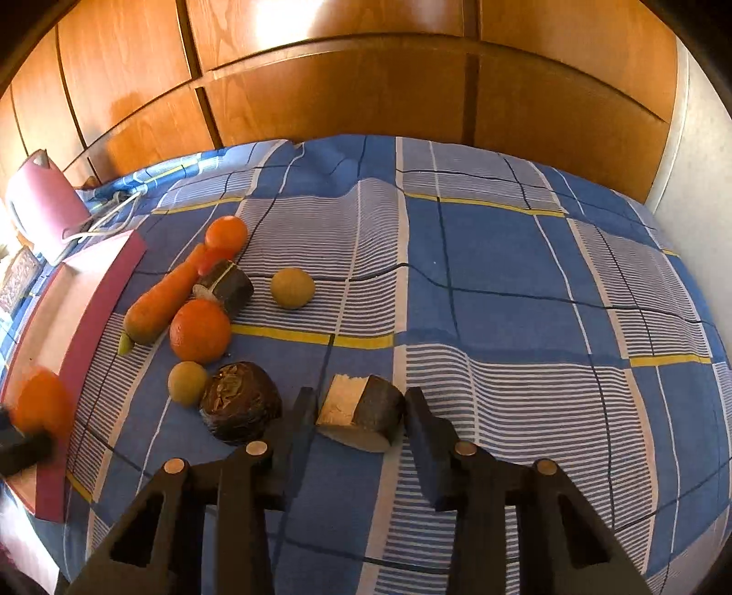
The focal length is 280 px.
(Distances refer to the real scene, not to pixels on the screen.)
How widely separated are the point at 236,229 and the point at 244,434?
0.160 meters

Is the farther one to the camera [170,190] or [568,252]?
[170,190]

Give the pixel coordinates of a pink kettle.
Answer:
(39, 202)

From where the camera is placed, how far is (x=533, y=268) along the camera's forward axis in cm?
17.9

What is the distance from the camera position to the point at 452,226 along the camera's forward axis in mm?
211

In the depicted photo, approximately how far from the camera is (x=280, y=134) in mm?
343

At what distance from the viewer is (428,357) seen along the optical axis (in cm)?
13.1

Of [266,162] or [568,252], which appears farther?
[266,162]

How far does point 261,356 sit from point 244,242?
0.108 meters

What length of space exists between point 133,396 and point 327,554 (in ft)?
0.516

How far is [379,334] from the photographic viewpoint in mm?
148

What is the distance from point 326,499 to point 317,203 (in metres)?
0.233

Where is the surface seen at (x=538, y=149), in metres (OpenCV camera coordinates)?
(0.262, -0.248, 0.294)

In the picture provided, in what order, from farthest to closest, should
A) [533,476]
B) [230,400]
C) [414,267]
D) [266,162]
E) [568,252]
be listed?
1. [266,162]
2. [568,252]
3. [414,267]
4. [230,400]
5. [533,476]

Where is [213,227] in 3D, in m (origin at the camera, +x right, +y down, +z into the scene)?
(-0.120, -0.075, 0.200)

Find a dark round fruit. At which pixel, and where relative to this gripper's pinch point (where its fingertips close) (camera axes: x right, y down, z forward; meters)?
[240, 402], offset (-0.055, 0.001, -0.013)

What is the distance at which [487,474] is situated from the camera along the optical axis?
2.49 inches

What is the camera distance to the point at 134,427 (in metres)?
0.126

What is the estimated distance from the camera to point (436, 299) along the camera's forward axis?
16.1 centimetres

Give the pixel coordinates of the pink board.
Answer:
(69,321)

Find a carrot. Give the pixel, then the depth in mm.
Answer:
(163, 298), 168 mm
